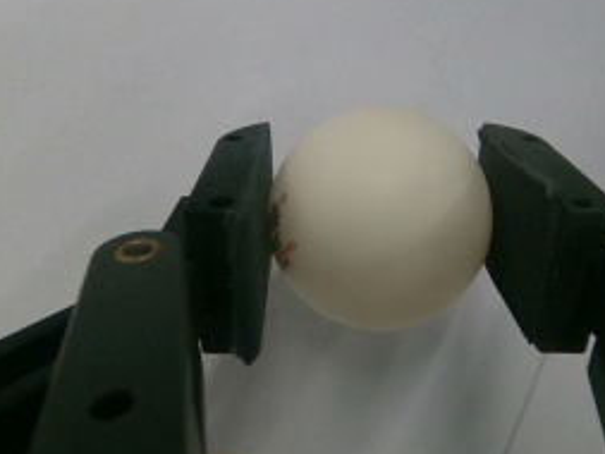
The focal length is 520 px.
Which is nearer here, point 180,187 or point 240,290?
point 240,290

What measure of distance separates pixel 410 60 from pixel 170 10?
69 mm

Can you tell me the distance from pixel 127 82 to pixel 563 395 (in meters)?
0.130

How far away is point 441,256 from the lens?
8.0cm

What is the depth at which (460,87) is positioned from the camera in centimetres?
14.8

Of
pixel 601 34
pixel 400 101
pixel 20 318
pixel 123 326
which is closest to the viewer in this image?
pixel 123 326

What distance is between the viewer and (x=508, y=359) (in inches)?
4.67

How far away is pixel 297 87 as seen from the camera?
140 millimetres

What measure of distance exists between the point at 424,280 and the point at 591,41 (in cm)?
13.3

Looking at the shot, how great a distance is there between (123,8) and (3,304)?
0.083 metres

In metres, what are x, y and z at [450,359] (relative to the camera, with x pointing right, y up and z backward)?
(0.034, -0.030, -0.117)

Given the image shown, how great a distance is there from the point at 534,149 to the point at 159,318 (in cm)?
7.0

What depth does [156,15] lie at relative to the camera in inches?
5.63

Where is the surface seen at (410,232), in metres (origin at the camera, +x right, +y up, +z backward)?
(0.016, -0.001, -0.078)

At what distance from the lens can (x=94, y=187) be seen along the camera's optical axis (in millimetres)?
122

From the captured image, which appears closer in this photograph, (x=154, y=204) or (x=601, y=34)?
(x=154, y=204)

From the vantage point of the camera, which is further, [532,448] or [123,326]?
[532,448]

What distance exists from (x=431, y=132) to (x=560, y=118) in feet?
0.277

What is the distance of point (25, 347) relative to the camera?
7.3 centimetres

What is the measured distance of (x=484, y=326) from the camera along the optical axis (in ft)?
0.397

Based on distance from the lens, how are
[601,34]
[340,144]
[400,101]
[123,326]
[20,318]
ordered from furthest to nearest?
1. [601,34]
2. [400,101]
3. [20,318]
4. [340,144]
5. [123,326]

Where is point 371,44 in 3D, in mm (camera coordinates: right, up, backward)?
(21, 54, -150)

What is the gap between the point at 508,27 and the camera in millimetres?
161
